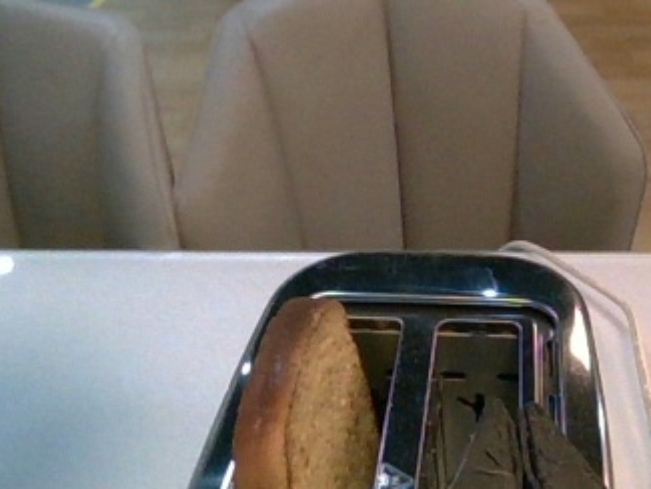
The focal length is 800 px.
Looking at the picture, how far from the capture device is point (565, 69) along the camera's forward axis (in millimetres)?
828

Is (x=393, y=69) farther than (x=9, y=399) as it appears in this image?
Yes

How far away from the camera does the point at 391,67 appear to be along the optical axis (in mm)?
886

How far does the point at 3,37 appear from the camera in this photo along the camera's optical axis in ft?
2.92

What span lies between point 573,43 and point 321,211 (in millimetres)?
334

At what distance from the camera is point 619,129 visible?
0.81m

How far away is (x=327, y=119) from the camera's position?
87.4cm

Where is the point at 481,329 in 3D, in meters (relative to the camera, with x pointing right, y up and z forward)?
(0.070, -0.038, 0.352)

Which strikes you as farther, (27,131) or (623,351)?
(27,131)

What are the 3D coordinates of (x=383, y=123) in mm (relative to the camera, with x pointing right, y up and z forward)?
(67, 136, 898)

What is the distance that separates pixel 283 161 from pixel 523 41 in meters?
0.29

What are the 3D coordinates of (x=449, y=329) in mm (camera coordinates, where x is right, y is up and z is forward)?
(56, -38, 354)

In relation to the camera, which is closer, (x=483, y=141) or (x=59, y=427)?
(x=59, y=427)

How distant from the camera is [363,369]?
0.35 metres

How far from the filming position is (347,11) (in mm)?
860

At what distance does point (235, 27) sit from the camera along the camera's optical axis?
837 millimetres

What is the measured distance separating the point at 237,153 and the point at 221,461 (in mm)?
542

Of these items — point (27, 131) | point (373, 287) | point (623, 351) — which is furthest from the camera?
point (27, 131)

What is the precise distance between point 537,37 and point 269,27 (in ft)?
0.93

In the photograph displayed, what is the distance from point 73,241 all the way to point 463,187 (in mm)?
433

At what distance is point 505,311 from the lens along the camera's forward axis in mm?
353

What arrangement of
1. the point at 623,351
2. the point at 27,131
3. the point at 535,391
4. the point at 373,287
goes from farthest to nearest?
the point at 27,131, the point at 623,351, the point at 373,287, the point at 535,391

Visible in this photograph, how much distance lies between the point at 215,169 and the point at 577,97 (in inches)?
15.04
